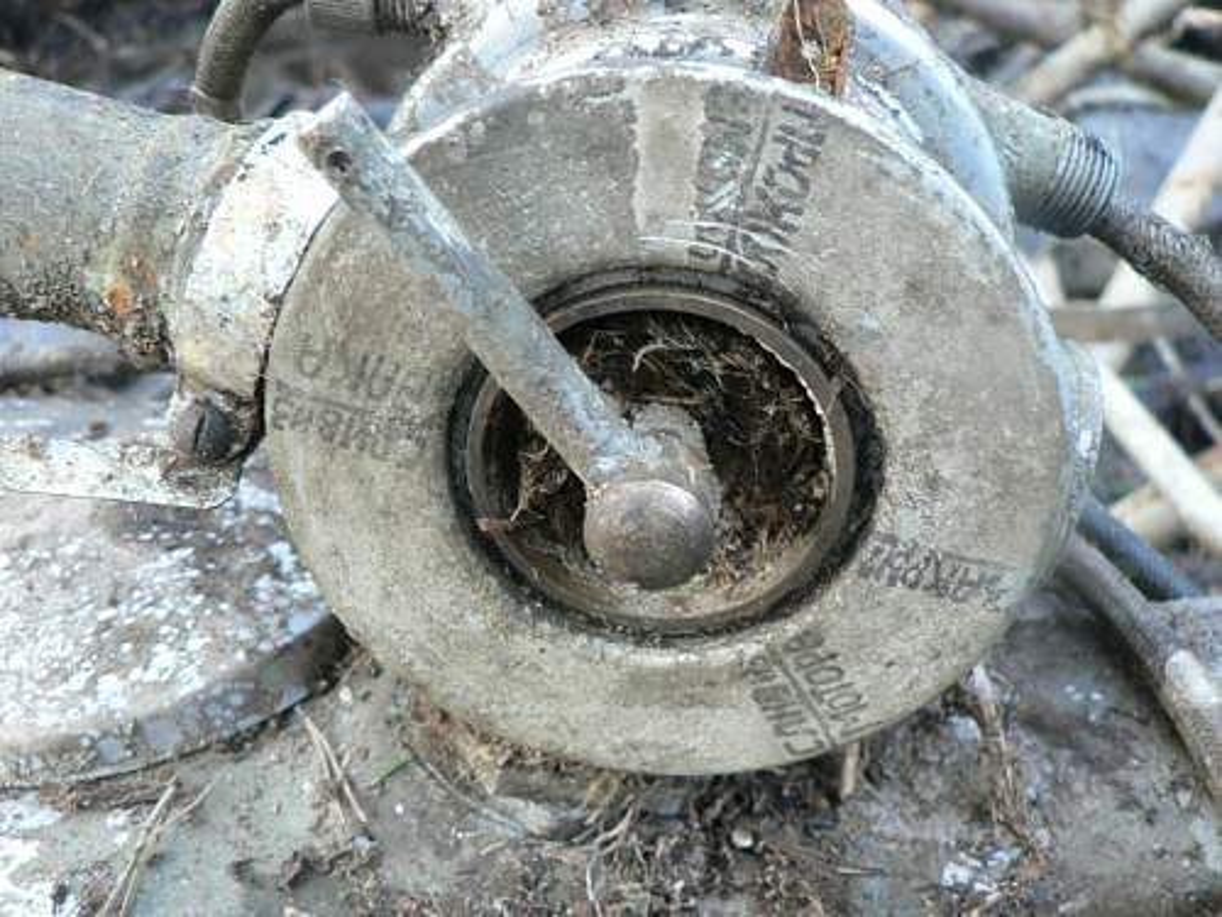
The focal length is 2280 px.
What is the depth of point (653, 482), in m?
0.37
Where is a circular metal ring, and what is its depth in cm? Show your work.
Pixel: (705, 588)
Opposite edges: (460, 470), (851, 490)
Apparent size = sqrt((851 - 460)**2 + (490 - 470)**2) = 392 px
Real size ~ 7.0 cm
Depth = focal length * real size / apparent size = 2280 * 7.0 / 392 = 40.7 cm
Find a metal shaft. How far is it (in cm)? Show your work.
Pixel: (534, 365)
Opposite edges: (323, 111), (700, 566)
Apparent size = sqrt((700 - 323)**2 + (566 - 111)**2) = 591 px
Real size ~ 9.6 cm
Depth = focal length * real size / apparent size = 2280 * 9.6 / 591 = 37.0 cm
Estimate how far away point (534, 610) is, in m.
0.42
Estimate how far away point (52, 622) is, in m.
0.48
